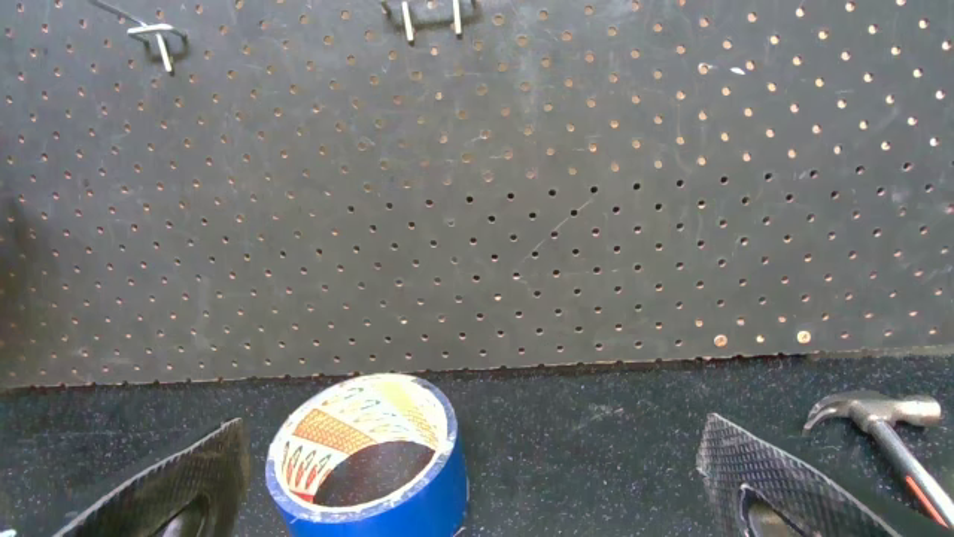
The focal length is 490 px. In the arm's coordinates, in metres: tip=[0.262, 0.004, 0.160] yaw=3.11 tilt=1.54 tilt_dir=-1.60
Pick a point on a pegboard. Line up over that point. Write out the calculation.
Pegboard: pixel (604, 181)
Going straight down, the gripper lands: below the image
Error right in the image ≈ 0.071 m
Error up in the image ≈ 0.216 m
Image right, in the arm's axes = (cos(yaw), sin(yaw)) = (cos(3.11), sin(3.11)) = (-1.000, 0.032)
Image up, in the arm's axes = (-sin(yaw), cos(yaw)) = (-0.032, -1.000)
Move = error right × image right + error up × image up = 0.071 × (-1.000, 0.032) + 0.216 × (-0.032, -1.000) = (-0.078, -0.214) m
New position = tip + move = (0.262, 0.004) + (-0.078, -0.214) = (0.184, -0.210) m
Length of the move = √((-0.078)² + (-0.214)²) = 0.228 m
Lined up to begin with (within 0.02 m)? 0.228 ≥ 0.02, so no
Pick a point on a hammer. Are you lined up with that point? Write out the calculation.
Hammer: pixel (875, 410)
Going straight down, the gripper lands: below the image
Error right in the image ≈ 0.199 m
Error up in the image ≈ 0.122 m
Image right, in the arm's axes = (cos(yaw), sin(yaw)) = (cos(3.11), sin(3.11)) = (-1.000, 0.032)
Image up, in the arm's axes = (-sin(yaw), cos(yaw)) = (-0.032, -1.000)
Move = error right × image right + error up × image up = 0.199 × (-1.000, 0.032) + 0.122 × (-0.032, -1.000) = (-0.203, -0.116) m
New position = tip + move = (0.262, 0.004) + (-0.203, -0.116) = (0.059, -0.112) m
Length of the move = √((-0.203)² + (-0.116)²) = 0.234 m
Lined up (within 0.02 m)? 0.234 ≥ 0.02, so no
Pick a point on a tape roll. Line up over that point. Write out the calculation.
Tape roll: pixel (365, 478)
Going straight down, the gripper lands: below the image
Error right in the image ≈ -0.079 m
Error up in the image ≈ 0.107 m
Image right, in the arm's axes = (cos(yaw), sin(yaw)) = (cos(3.11), sin(3.11)) = (-1.000, 0.032)
Image up, in the arm's axes = (-sin(yaw), cos(yaw)) = (-0.032, -1.000)
Move = error right × image right + error up × image up = -0.079 × (-1.000, 0.032) + 0.107 × (-0.032, -1.000) = (0.076, -0.110) m
New position = tip + move = (0.262, 0.004) + (0.076, -0.110) = (0.338, -0.106) m
Length of the move = √(0.076² + (-0.110)²) = 0.134 m
Lined up to begin with (within 0.02 m)? 0.134 ≥ 0.02, so no
